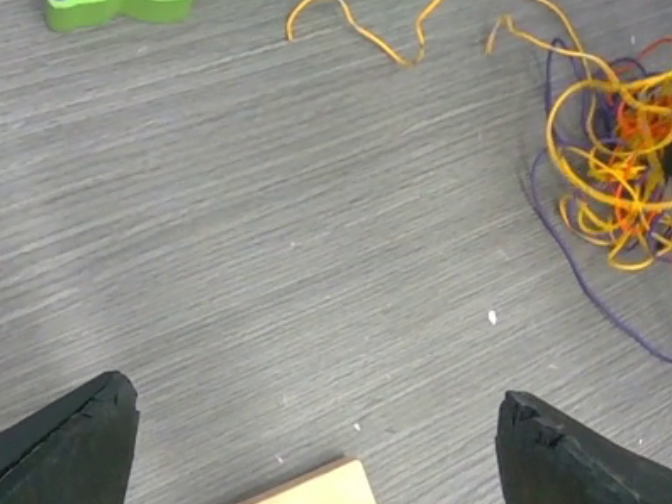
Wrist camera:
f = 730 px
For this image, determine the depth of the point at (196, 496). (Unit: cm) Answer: 26.6 cm.
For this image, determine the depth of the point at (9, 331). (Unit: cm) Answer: 25.6 cm.
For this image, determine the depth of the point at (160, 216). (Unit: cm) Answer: 28.3 cm.
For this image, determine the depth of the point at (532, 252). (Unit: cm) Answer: 34.1 cm.
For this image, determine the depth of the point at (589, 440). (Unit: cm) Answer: 10.7 cm.
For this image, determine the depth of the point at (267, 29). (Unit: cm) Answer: 31.6 cm.
